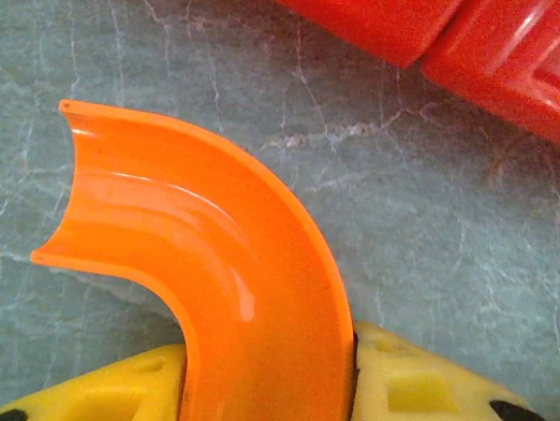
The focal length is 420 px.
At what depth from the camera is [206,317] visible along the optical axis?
0.092m

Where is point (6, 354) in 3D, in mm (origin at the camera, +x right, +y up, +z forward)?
(-62, -33, 93)

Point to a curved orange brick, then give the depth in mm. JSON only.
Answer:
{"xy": [214, 263], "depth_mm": 93}

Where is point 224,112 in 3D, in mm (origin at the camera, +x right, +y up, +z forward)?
(-14, 24, 102)

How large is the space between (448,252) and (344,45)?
59 millimetres

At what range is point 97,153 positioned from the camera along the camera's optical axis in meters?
0.095

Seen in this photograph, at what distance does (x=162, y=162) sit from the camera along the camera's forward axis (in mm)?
94

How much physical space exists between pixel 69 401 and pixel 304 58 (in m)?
0.088

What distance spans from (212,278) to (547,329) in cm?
8.6

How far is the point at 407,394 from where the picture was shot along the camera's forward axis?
7.2cm

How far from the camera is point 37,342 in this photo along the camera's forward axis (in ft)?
0.307

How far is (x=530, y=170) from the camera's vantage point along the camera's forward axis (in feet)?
0.368

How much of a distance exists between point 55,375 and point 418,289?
0.088 meters

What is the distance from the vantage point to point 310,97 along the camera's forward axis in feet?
0.345

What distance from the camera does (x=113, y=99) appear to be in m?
0.098
